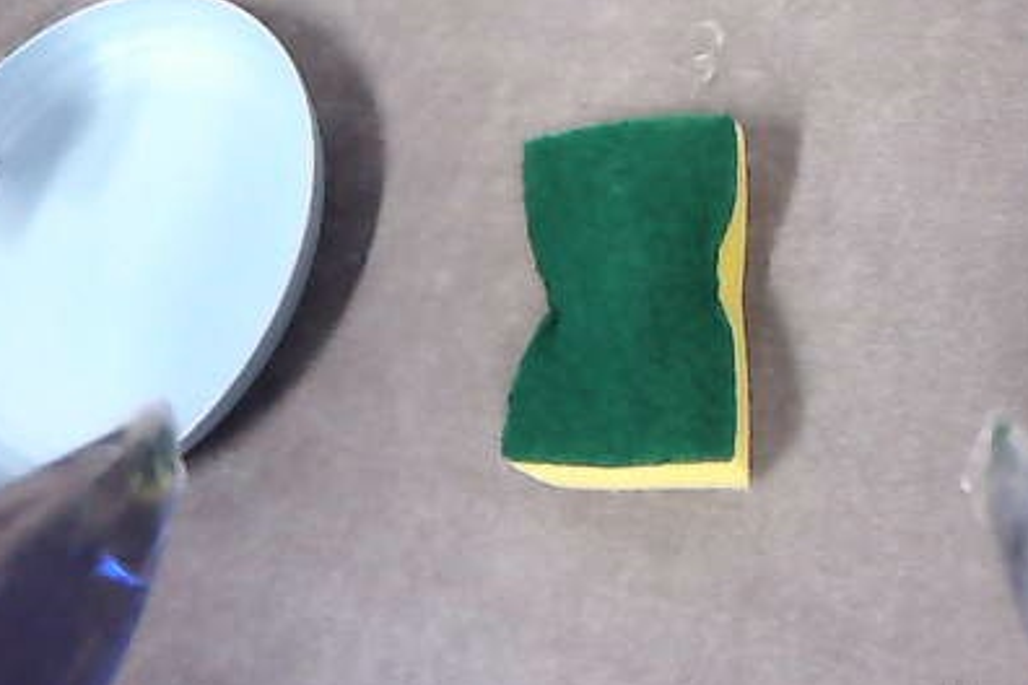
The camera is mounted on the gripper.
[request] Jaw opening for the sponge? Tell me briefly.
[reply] The sponge: about 0.056 m.
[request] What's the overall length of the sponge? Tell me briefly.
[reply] Estimated 0.103 m.
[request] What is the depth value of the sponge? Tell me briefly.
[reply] 0.319 m.
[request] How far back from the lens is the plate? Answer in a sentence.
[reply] I'd say 0.437 m.
